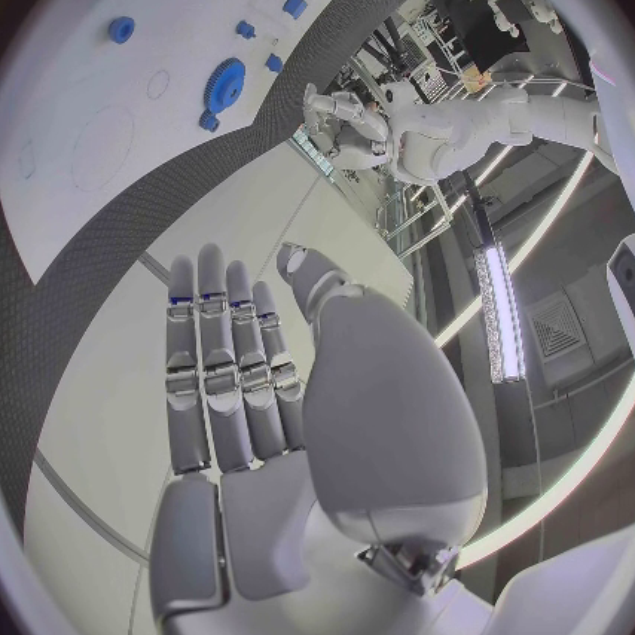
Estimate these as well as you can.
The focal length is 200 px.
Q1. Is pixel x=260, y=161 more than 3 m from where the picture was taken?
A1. no

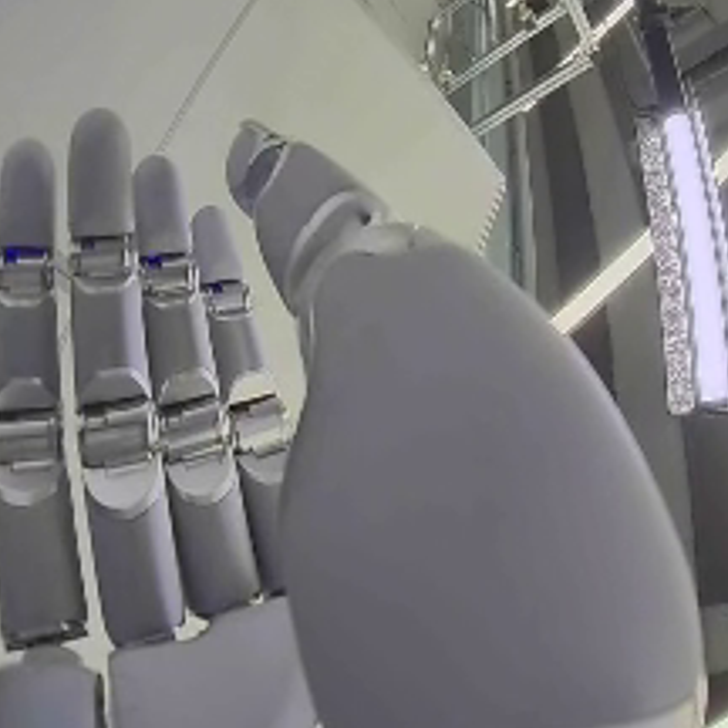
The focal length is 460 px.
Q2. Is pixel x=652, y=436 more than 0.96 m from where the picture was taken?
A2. yes

